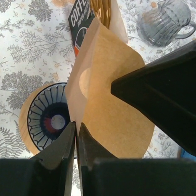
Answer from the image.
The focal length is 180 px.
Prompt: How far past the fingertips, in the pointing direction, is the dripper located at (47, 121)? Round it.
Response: About 7 centimeters.

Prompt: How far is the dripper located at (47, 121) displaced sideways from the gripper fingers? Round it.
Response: Left by 5 centimeters.

